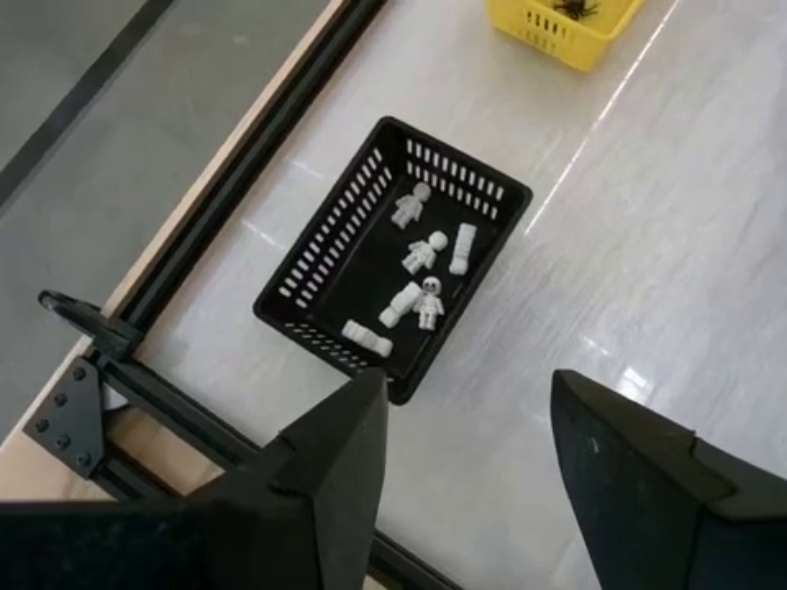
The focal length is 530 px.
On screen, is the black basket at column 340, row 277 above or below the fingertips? Above.
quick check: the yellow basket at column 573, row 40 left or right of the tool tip right
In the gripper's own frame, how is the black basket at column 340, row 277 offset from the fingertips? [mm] 69 left; 58 down; 262 forward
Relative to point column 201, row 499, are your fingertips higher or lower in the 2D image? Higher.
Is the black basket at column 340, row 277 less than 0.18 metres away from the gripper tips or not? No.
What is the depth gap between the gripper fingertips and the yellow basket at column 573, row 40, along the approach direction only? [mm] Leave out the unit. 314
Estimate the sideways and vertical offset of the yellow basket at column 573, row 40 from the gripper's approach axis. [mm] 94 right; 100 up
